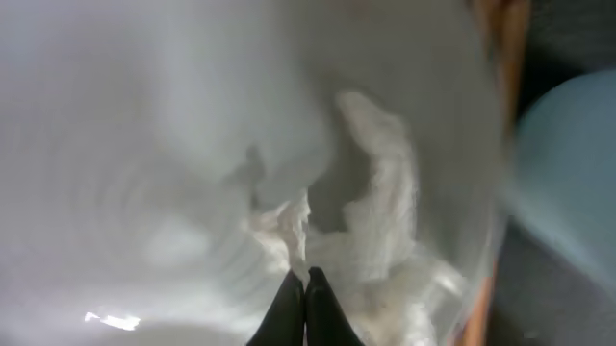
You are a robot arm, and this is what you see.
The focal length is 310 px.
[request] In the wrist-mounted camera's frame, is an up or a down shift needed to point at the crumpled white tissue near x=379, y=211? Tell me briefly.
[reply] Move up in the image.
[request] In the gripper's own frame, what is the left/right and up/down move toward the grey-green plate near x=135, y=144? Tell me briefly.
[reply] It's 51 mm to the left and 39 mm up.
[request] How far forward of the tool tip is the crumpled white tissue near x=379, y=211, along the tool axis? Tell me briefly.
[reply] 18 mm ahead.
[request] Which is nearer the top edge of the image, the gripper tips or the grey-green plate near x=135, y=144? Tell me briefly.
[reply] The grey-green plate near x=135, y=144 is nearer the top of the image than the gripper tips.
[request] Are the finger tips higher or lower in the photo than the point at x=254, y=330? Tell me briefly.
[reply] In the photo, the finger tips appear higher than the point at x=254, y=330.
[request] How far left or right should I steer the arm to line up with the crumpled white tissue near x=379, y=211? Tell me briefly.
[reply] 25 mm to the right or so.
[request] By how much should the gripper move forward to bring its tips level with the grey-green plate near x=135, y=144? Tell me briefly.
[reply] 17 mm.
